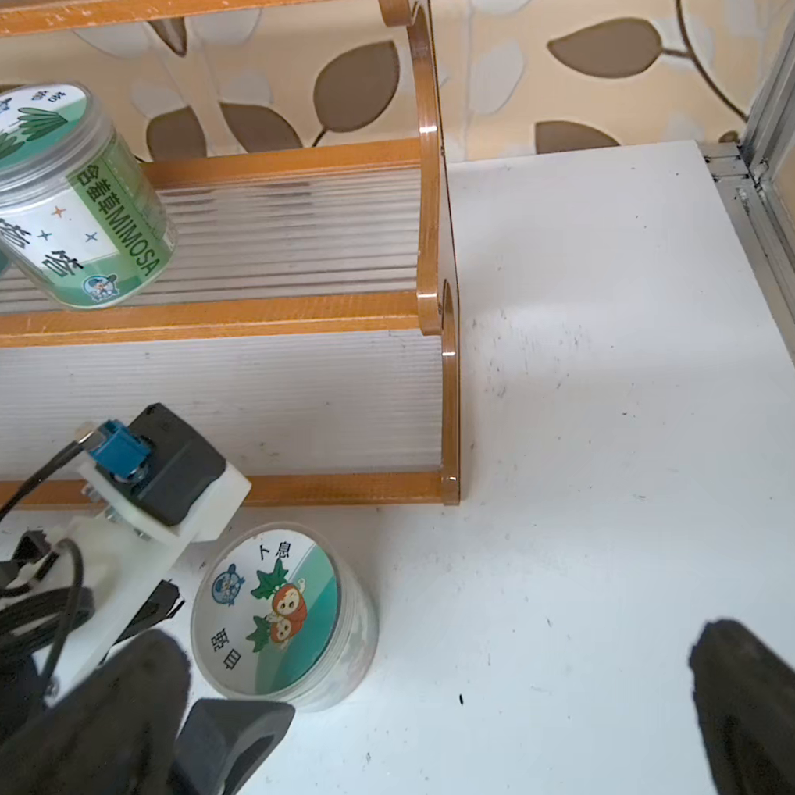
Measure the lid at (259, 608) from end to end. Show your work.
Real size ≈ 7.7 cm
Endpoints: (214, 563), (316, 665)
Size in the image = sqrt((316 - 214)^2 + (665 - 563)^2) = 144 px
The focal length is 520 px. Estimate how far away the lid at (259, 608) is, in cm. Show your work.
Depth = focal length * real size / size in the image = 520 * 7.7 / 144 = 27.8 cm
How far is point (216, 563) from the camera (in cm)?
29.2
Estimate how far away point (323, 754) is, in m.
0.310
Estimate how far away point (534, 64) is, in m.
0.522
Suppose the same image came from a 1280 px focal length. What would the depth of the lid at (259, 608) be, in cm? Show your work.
Depth = focal length * real size / size in the image = 1280 * 7.7 / 144 = 68.4 cm
